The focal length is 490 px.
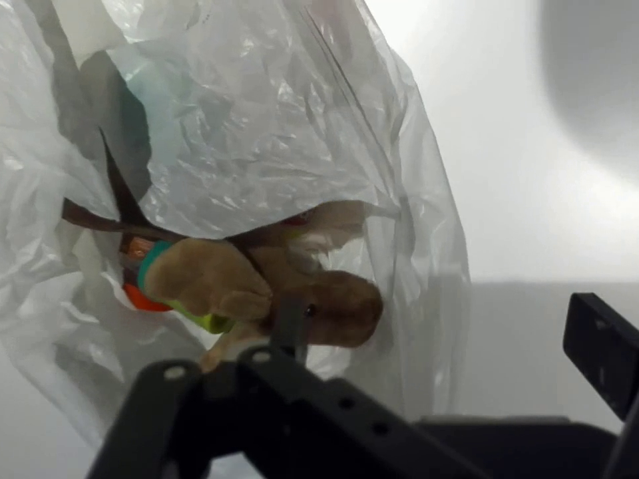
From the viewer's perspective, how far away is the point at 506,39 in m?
0.295

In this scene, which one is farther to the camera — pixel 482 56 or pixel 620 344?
pixel 482 56

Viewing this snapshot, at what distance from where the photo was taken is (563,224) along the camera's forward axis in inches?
12.23

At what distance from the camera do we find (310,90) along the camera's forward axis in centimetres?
22.2

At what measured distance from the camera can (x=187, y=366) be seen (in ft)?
0.367

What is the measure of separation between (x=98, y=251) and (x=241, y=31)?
0.175m

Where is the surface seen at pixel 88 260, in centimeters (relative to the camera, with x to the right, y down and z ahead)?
(-14.6, 1.3, 31.9)

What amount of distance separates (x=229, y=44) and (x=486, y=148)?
17.4 centimetres

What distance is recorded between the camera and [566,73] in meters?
0.292

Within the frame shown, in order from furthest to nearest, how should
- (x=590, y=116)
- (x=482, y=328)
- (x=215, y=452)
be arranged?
(x=482, y=328), (x=590, y=116), (x=215, y=452)

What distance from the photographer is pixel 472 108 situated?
0.307 m

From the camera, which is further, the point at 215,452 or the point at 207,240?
the point at 207,240

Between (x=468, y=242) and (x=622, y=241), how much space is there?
9.7cm

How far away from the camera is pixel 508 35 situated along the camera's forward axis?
29.4 centimetres

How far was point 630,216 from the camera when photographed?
0.988 ft

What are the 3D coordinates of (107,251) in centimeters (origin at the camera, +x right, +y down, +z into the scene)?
(-13.6, 0.8, 32.4)

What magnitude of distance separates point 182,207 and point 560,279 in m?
0.244
